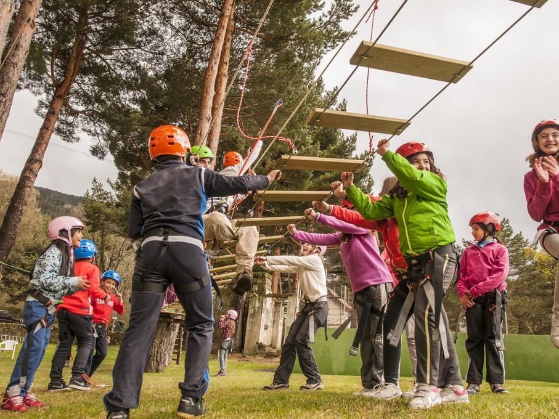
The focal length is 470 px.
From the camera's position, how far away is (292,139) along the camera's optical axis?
17.9 m

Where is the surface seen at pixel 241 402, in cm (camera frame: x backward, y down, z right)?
(-392, 162, -32)

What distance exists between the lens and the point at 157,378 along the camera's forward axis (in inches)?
333

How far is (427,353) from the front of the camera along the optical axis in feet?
11.1

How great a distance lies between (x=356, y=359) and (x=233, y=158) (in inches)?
260

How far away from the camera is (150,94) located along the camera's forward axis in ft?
54.2

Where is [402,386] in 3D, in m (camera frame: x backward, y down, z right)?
(-6.62, 2.50, 1.74)

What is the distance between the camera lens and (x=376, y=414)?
123 inches

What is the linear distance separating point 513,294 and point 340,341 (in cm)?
3380

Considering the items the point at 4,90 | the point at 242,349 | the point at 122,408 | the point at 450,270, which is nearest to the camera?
the point at 122,408

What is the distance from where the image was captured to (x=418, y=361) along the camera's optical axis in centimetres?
339

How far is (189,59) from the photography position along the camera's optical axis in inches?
610

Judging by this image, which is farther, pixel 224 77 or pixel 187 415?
pixel 224 77

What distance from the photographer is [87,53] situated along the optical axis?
15.1 metres

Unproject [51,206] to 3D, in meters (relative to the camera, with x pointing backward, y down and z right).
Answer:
(-60.40, -0.44, -29.58)

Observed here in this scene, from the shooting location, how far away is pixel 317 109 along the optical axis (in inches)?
176

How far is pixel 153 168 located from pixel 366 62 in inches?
613

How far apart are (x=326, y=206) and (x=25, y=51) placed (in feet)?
24.7

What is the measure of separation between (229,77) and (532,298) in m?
32.9

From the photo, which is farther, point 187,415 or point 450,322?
point 450,322

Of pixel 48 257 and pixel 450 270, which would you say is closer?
pixel 450 270

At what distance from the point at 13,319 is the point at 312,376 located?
126 ft

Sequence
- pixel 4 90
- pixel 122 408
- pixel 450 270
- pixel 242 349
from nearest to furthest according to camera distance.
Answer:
1. pixel 122 408
2. pixel 450 270
3. pixel 4 90
4. pixel 242 349
